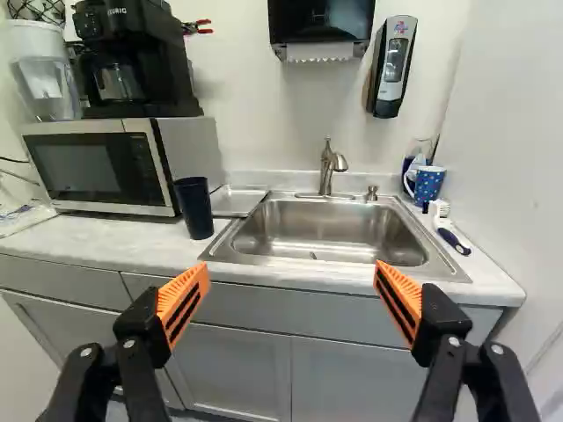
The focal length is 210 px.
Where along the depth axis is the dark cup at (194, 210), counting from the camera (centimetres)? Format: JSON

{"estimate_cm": 56.4}

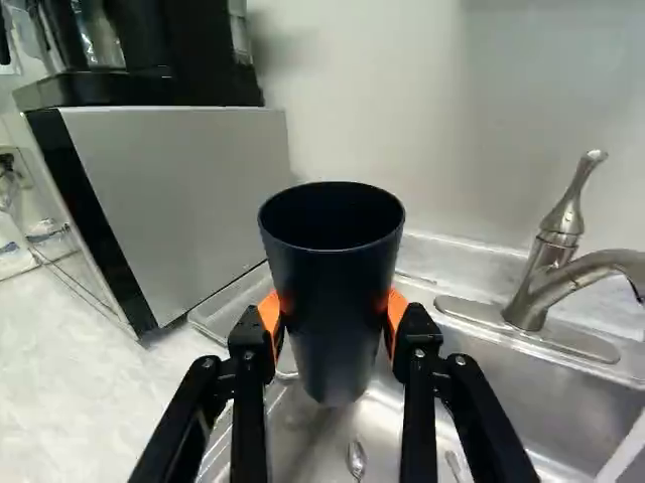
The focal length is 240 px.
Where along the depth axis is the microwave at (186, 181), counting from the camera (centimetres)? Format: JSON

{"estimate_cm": 33.4}

